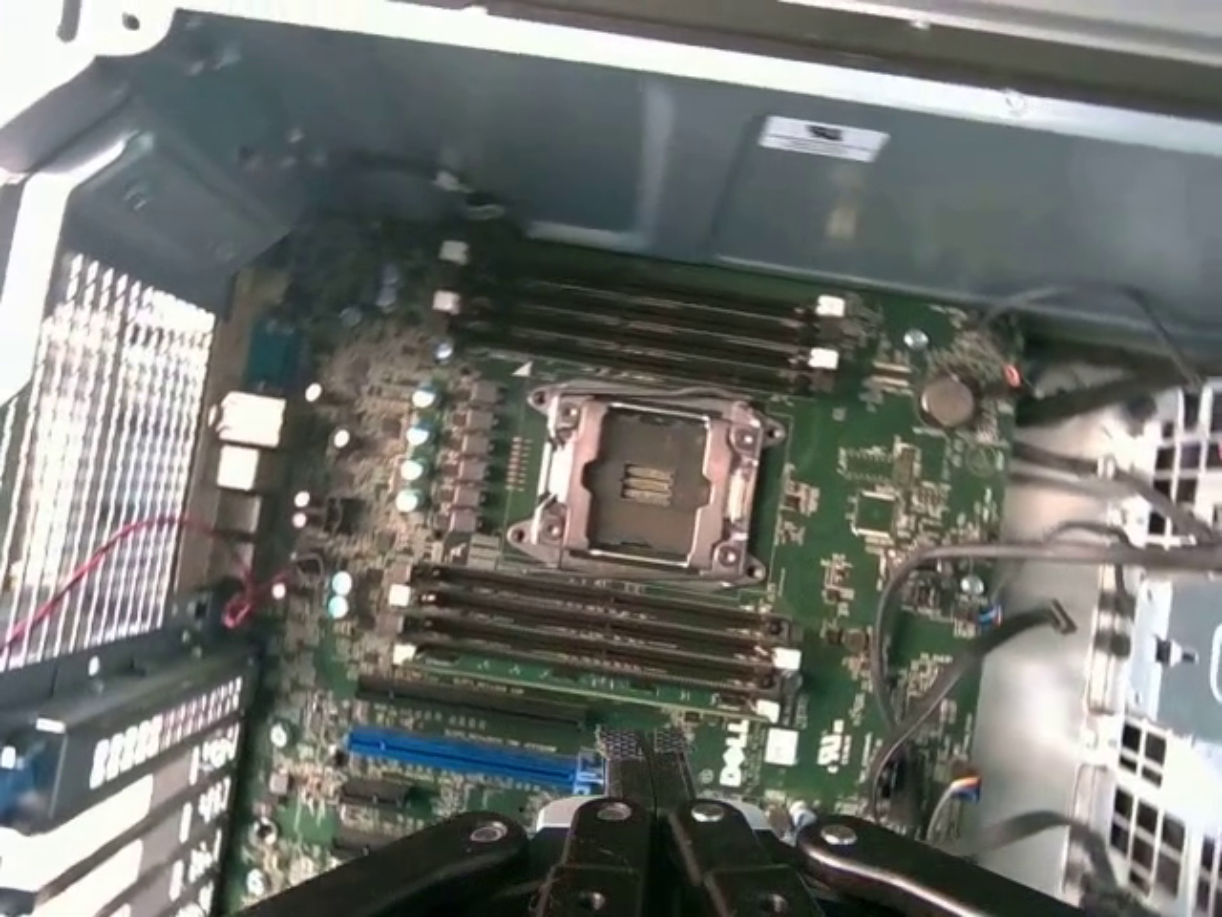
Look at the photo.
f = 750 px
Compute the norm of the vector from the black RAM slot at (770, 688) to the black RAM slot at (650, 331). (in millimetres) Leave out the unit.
147
